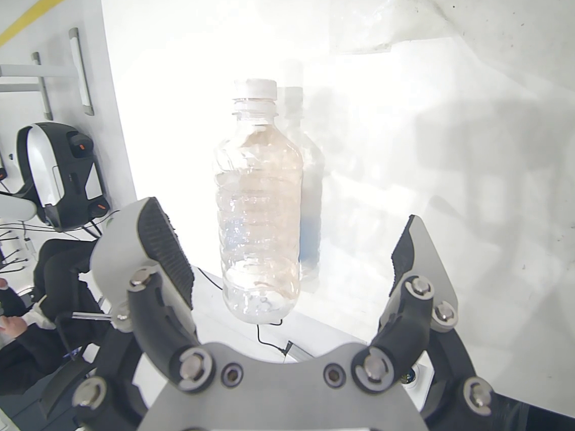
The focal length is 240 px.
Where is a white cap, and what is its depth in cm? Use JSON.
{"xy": [251, 88], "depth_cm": 14.6}
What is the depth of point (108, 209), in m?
1.652
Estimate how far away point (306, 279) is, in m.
0.229
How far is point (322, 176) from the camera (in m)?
0.188
